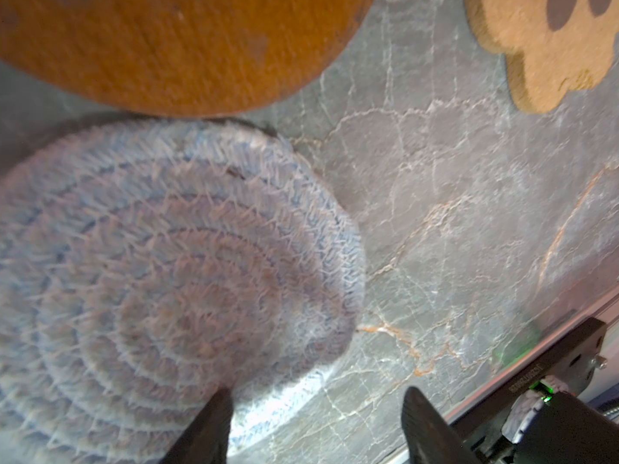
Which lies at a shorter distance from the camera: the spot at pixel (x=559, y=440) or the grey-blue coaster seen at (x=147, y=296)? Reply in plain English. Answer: Should be the grey-blue coaster seen at (x=147, y=296).
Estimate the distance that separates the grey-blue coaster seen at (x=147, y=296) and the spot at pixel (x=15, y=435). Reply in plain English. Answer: 1.8 inches or so.
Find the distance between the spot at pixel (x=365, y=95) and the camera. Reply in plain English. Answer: It's roughly 3.7 inches from the lens.
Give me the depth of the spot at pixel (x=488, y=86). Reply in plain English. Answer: Roughly 4.6 inches from the viewpoint.
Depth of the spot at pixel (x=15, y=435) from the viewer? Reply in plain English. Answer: Close to 3.0 inches.
